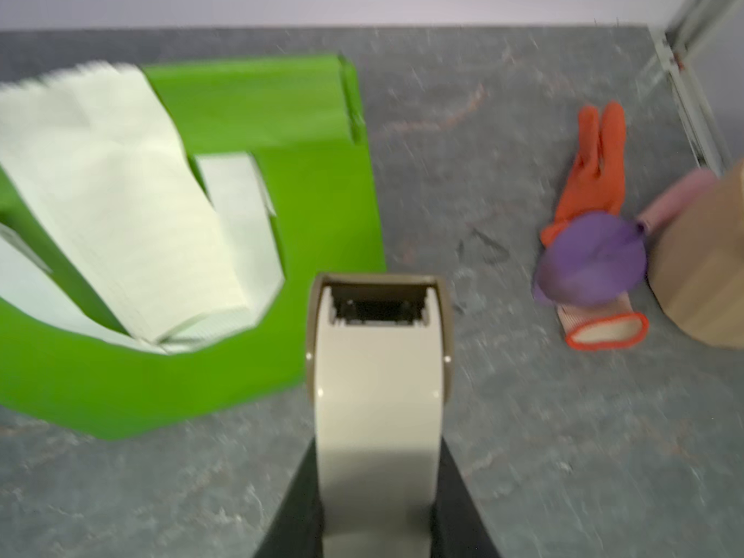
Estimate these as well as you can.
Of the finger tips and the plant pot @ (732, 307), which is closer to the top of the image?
The plant pot @ (732, 307)
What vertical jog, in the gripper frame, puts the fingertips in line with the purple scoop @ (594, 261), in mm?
70 down
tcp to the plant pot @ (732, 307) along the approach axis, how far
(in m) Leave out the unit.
0.159
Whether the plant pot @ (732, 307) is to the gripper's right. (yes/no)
Yes
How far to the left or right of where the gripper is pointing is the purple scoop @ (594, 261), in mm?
201 to the right
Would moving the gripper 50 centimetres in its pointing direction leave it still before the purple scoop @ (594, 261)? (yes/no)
No
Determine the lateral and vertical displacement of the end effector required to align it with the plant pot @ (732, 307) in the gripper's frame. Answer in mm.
261 to the right / 65 down
